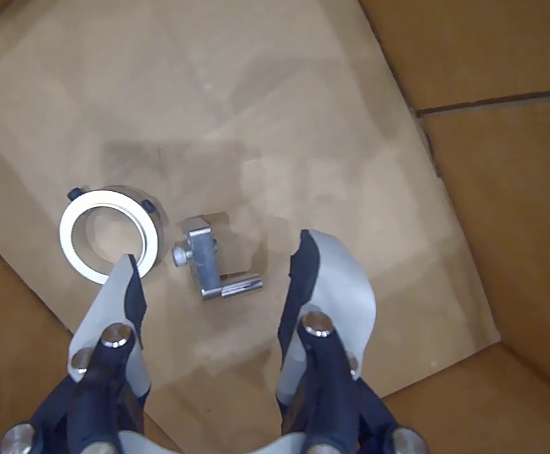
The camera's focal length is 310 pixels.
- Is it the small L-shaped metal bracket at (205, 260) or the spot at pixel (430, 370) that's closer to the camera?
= small L-shaped metal bracket at (205, 260)
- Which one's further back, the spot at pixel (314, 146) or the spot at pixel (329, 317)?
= spot at pixel (314, 146)
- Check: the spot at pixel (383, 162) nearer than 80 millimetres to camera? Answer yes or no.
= No.
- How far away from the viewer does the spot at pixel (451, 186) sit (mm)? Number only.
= 158
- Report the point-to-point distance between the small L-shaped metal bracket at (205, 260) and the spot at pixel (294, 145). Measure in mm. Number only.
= 70
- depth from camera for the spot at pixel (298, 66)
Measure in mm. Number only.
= 142
